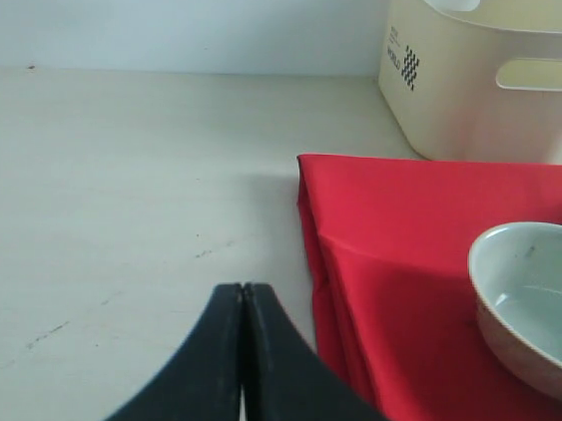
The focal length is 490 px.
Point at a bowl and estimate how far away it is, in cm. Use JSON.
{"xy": [514, 257], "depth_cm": 30.4}
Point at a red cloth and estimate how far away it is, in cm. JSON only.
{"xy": [392, 225], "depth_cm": 35.4}
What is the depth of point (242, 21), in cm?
60.8
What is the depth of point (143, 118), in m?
0.539
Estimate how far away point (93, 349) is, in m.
0.295
